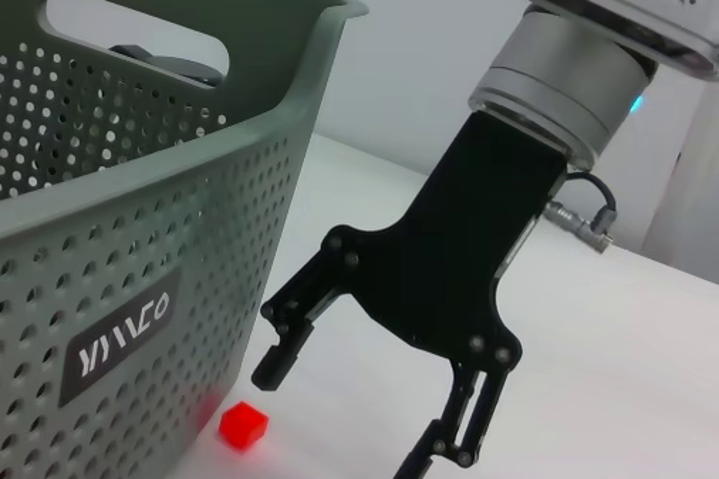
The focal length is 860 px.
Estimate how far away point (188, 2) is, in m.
0.424
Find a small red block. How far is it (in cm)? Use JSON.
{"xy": [243, 425], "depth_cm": 37.8}
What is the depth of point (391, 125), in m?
0.879
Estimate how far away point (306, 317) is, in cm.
33.7
